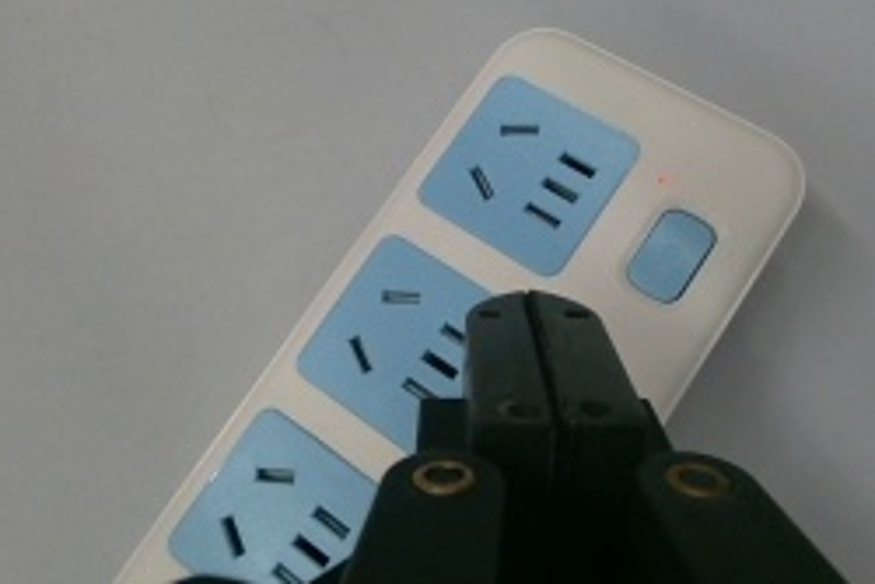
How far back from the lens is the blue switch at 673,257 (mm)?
144 mm
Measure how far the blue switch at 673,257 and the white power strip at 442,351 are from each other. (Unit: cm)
4.7 cm
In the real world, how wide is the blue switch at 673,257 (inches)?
0.4 in
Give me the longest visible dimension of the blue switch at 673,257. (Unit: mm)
18 mm
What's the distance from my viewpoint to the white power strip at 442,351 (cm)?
14.6 cm
